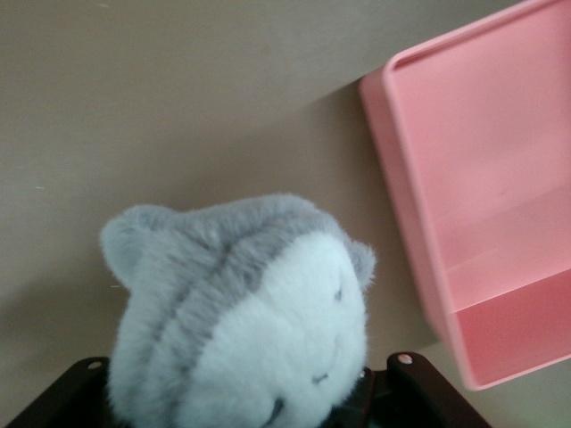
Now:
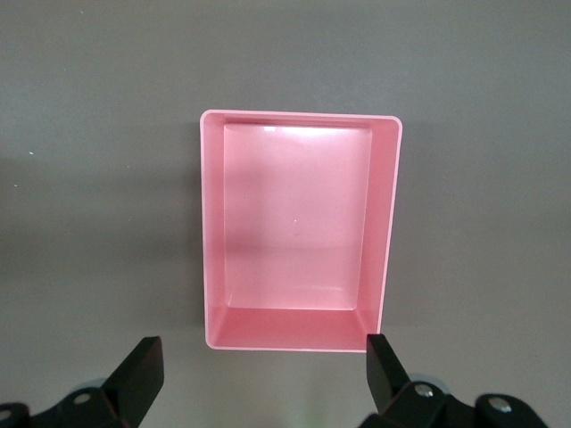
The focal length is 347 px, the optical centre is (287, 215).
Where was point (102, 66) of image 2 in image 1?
[164, 77]
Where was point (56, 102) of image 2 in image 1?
[122, 156]
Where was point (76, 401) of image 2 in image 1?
on the gripper
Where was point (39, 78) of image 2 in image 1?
[87, 134]
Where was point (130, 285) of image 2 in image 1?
hidden
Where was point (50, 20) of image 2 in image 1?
[67, 41]
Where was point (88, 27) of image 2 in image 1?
[123, 27]
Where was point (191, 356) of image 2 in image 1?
hidden
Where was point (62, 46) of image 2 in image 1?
[98, 74]
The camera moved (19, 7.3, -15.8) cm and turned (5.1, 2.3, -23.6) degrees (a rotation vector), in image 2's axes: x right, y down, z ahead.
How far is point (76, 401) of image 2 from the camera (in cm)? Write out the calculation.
Match in image 1: it moves with the camera, so can't triangulate
Estimated depth ≈ 10.1 cm
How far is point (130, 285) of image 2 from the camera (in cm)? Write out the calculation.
Match in image 1: hidden, so can't triangulate
Estimated depth ≈ 56.4 cm
